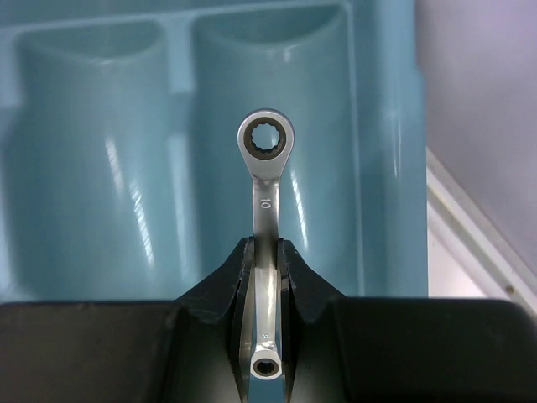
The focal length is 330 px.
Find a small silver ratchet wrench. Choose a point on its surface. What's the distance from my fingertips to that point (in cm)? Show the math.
Where the fingertips would meet: pixel (265, 246), depth: about 14.9 cm
Small silver ratchet wrench: pixel (265, 164), depth: about 12.5 cm
Forward = object depth - fingertip depth = 12.5 - 14.9 = -2.4 cm
Right of the fingertips: about 0.0 cm
Down from the fingertips: about -3.4 cm
Total distance = sqrt(forward^2 + right^2 + down^2) = sqrt((-2.4)^2 + 0.0^2 + (-3.4)^2) = 4.2 cm
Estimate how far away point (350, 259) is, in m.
0.247
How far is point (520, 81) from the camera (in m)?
0.188
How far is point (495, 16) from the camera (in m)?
0.175
